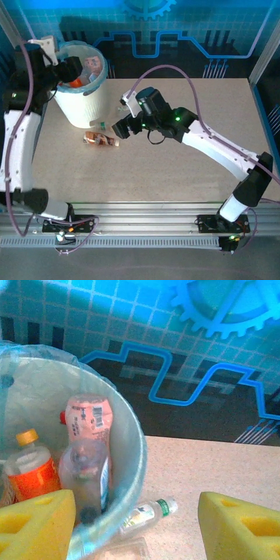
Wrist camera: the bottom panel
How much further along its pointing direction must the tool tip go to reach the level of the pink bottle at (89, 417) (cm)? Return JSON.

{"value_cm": 21.9}

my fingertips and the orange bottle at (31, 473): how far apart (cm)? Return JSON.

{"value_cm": 22.4}

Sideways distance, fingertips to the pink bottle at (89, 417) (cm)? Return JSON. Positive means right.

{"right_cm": -6.7}

